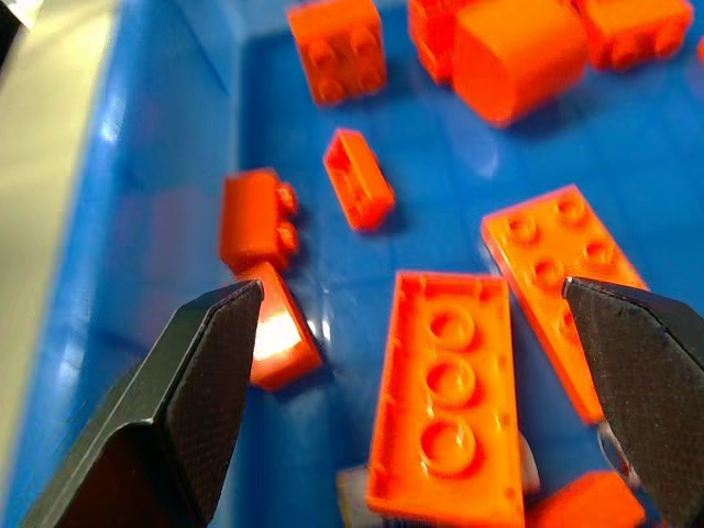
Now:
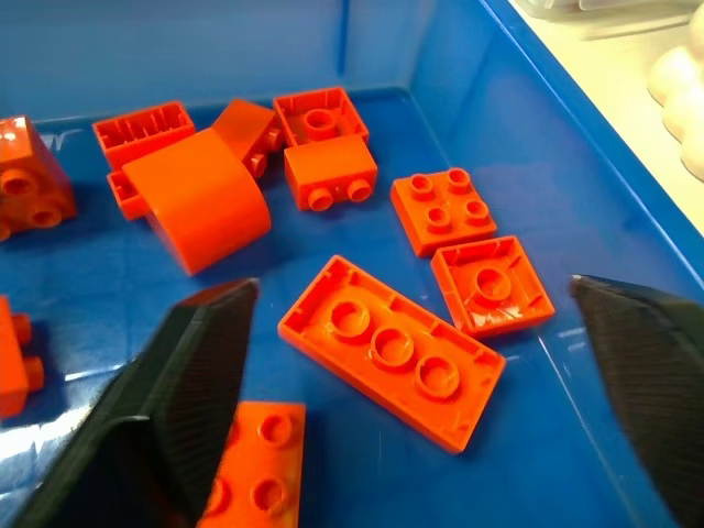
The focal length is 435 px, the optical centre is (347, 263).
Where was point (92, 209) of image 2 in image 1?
[399, 78]
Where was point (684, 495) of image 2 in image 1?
on the gripper
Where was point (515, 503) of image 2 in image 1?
out of view
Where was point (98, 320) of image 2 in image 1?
[423, 164]
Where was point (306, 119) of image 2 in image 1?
out of view
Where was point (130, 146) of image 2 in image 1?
[442, 11]
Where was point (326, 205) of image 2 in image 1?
[629, 61]
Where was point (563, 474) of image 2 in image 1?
out of view
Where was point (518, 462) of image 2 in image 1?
out of view
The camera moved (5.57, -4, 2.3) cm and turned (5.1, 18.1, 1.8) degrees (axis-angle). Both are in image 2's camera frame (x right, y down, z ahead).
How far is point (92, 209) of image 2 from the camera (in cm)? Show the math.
Match in image 1: (399, 78)
Lens distortion: small
Corrected for the turn = (399, 78) rotated by (-5.1, -18.1, -1.8) degrees = (256, 121)
Disparity in x = 256 - 92 = 164 px
Pixels from centre = 256 - 347 = -91 px
Depth = (focal length · move right - pixels from centre · move ahead) / disparity = (435 · 5.57 - (-91) · 2.3) / 164 = (2422.95 - (-209.3)) / 164 = 2632.25 / 164 = 16.1 cm
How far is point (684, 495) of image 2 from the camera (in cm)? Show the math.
Match in image 1: it moves with the camera, so can't triangulate
Estimated depth ≈ 6.5 cm
